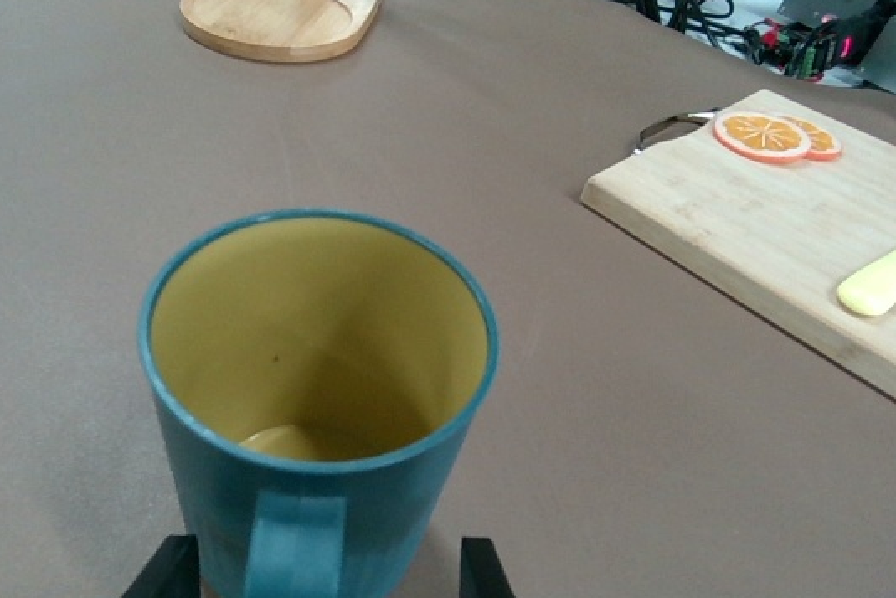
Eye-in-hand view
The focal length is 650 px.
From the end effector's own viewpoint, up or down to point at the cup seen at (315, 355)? For the jaws to point directly at the cup seen at (315, 355), the camera frame direction is up.
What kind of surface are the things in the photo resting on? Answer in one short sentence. They are resting on a plain, smooth, brownish-grey surface.
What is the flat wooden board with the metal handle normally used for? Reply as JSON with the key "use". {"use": "cutting or serving food"}
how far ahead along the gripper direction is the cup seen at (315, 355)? The forward offset of the cup seen at (315, 355) from the gripper's fingertips along the gripper's pointing direction is 5.8 centimeters.
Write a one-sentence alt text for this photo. A blue mug with a yellow interior stands near a wooden board holding two orange slices.
